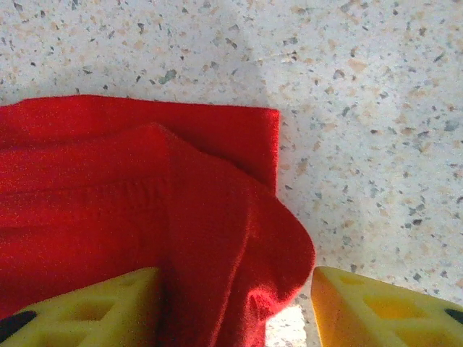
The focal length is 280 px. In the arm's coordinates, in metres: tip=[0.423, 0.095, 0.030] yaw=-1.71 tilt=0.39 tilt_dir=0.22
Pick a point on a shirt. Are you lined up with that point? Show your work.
Shirt: at (108, 210)
Going straight down, the gripper lands at: (236, 281)
Gap right in the image ≈ -0.049 m
Gap up in the image ≈ 0.021 m
Image right, in the arm's axes = (cos(yaw), sin(yaw)) = (cos(-1.71), sin(-1.71)) = (-0.139, -0.990)
Image up, in the arm's axes = (-sin(yaw), cos(yaw)) = (0.990, -0.139)
Move = gap right × image right + gap up × image up = -0.049 × (-0.139, -0.990) + 0.021 × (0.990, -0.139) = (0.028, 0.046) m
New position = tip + move = (0.423, 0.095) + (0.028, 0.046) = (0.451, 0.141) m
Length of the move = √(0.028² + 0.046²) = 0.054 m
Lined up (within 0.02 m)? 0.054 ≥ 0.02, so no
